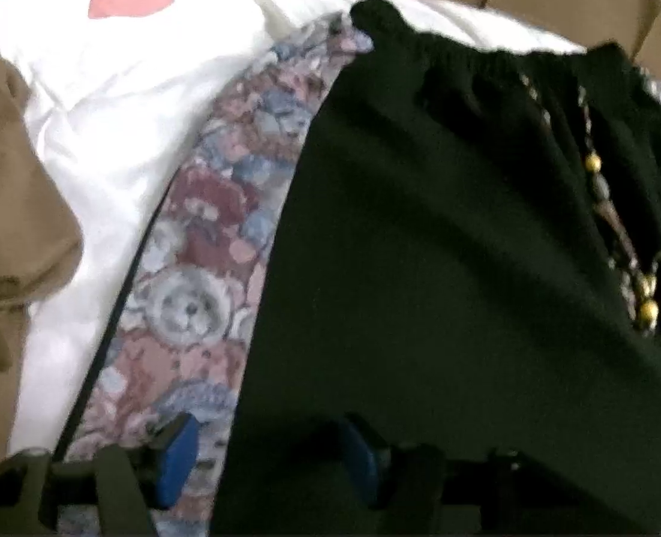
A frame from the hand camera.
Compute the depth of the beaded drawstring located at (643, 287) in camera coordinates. 8.5 in
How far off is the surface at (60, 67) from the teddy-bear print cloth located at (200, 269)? 7.4 in
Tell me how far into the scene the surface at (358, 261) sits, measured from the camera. 7.8 in
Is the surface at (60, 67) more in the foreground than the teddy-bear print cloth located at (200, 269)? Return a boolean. false
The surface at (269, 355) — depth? 6.8 in
